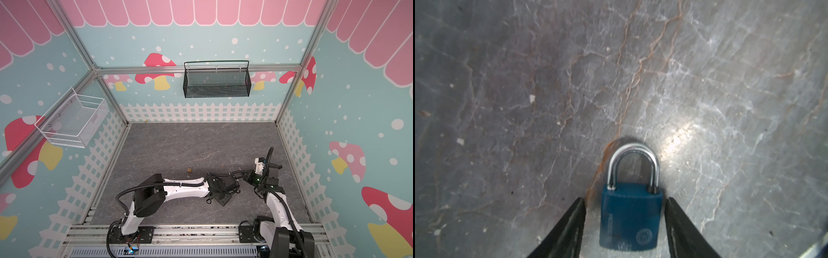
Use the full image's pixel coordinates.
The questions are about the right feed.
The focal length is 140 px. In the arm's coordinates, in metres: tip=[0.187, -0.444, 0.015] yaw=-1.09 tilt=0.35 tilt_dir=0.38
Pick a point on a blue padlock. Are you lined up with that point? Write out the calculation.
Blue padlock: pixel (630, 217)
Spot straight below the gripper: (623, 208)
Error right in the image ≈ 0.004 m
Error up in the image ≈ 0.000 m
Image right, in the arm's axes = (cos(yaw), sin(yaw)) = (cos(-1.09), sin(-1.09)) = (0.462, -0.887)
Image up, in the arm's axes = (-sin(yaw), cos(yaw)) = (0.887, 0.462)
Move = error right × image right + error up × image up = 0.004 × (0.462, -0.887) + 0.000 × (0.887, 0.462) = (0.002, -0.004) m
Target = tip + move = (0.187, -0.444) + (0.002, -0.004) = (0.189, -0.448) m
Distance to move = √(0.002² + (-0.004)²) = 0.004 m
Lined up (within 0.02 m)? 0.004 < 0.02, so yes
